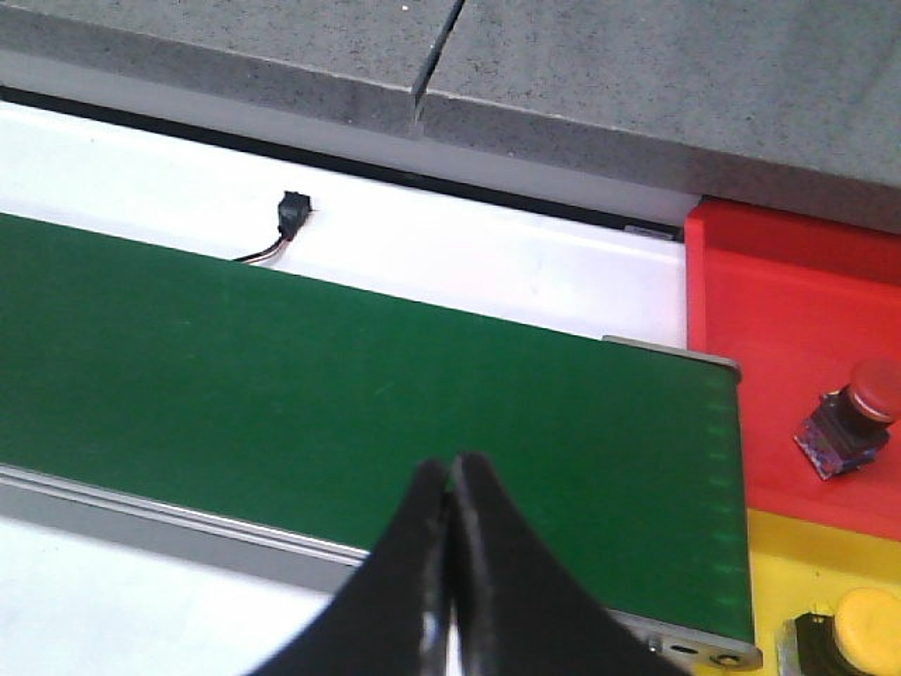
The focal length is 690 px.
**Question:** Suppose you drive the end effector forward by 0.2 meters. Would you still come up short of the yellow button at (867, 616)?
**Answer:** Nope.

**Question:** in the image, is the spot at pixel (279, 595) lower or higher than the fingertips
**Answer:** In the image, the spot at pixel (279, 595) appears lower than the fingertips.

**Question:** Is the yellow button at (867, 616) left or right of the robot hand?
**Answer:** Should be right.

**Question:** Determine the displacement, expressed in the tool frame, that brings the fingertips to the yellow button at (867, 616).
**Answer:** Move 0.179 meters right, 0.155 meters down and 0.143 meters forward.

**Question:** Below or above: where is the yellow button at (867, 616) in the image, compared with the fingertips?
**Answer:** The yellow button at (867, 616) appears below the fingertips in the image.

